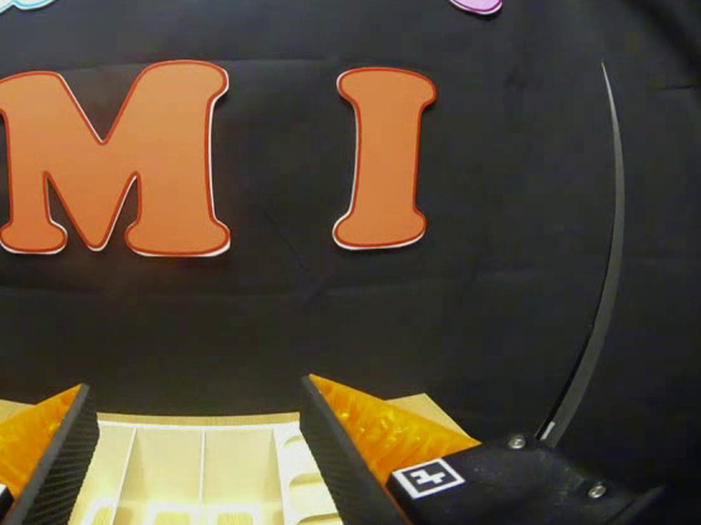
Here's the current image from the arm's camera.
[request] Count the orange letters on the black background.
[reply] There are two orange letters.
[request] Straight-line distance, the surface at (514, 307) to the spot at (178, 509), in millimetres?
[reply] 717 millimetres
[request] Which one is farther, camera-wise: the surface at (460, 414) or the spot at (178, 509)?
[reply] The surface at (460, 414)
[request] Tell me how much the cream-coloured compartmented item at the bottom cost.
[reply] I can't tell what it cost from a photo.
[request] Which has more distance from the camera: the surface at (302, 146) or the surface at (415, 332)?
[reply] The surface at (415, 332)
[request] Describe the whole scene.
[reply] Orange cut-out letters M and I lie against a creased black background, with bits of a blue and a purple shape at the top edge. At the bottom, a gripper with black and orange fingers reaches into view in front of a cream-coloured item with compartments. A thin, curved grey strip runs down the right side.
[request] Do you think the surface at (487, 109) or the surface at (287, 496) is closer to the camera?
[reply] The surface at (287, 496)
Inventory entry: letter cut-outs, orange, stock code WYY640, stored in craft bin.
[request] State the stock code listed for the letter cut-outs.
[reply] The stock code is WYY640.
